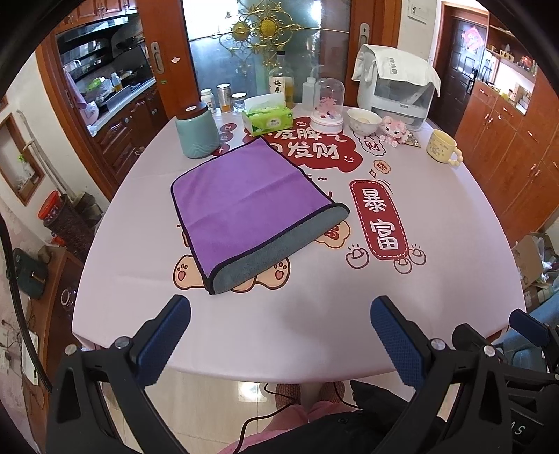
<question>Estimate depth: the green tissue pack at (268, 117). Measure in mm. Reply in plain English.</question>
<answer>Estimated at 551 mm.</answer>
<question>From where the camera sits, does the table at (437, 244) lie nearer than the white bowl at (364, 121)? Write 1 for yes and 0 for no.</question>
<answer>1</answer>
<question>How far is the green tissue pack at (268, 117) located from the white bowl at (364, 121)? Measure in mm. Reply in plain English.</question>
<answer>That's roughly 304 mm.</answer>
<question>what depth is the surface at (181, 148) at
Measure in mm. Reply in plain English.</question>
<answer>That's 584 mm.</answer>
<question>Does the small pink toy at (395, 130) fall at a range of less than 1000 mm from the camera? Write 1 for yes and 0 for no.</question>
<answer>1</answer>
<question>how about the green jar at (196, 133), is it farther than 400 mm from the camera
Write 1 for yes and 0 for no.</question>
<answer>1</answer>
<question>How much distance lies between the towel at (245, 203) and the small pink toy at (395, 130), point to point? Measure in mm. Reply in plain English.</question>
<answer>Close to 503 mm.</answer>
